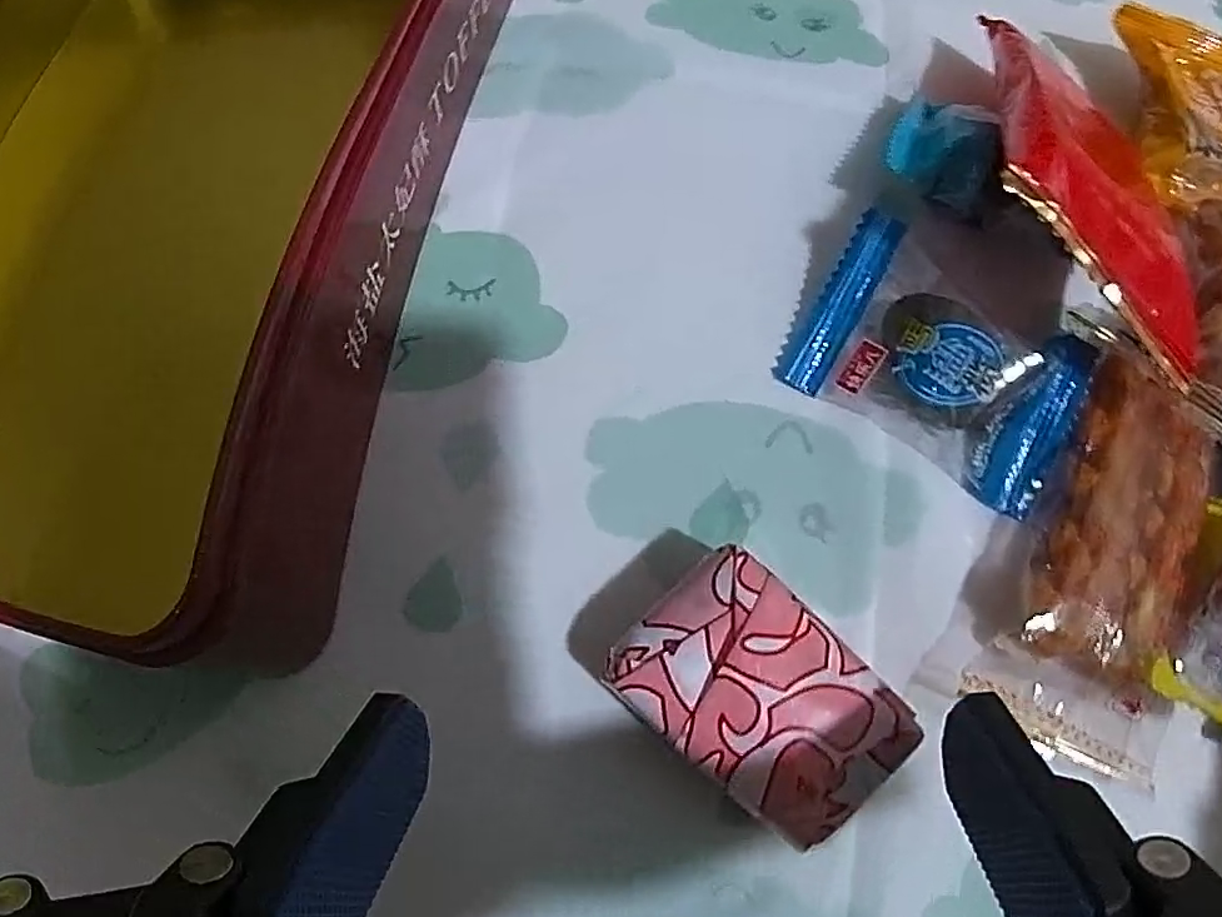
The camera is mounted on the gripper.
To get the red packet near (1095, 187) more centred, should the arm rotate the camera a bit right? yes
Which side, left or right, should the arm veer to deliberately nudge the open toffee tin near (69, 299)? left
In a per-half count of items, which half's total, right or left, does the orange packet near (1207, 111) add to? right
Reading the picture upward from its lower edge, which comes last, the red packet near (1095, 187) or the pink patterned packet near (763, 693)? the red packet
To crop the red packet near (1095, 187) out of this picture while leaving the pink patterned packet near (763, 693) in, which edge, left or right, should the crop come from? right
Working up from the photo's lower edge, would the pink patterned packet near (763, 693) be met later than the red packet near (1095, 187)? no
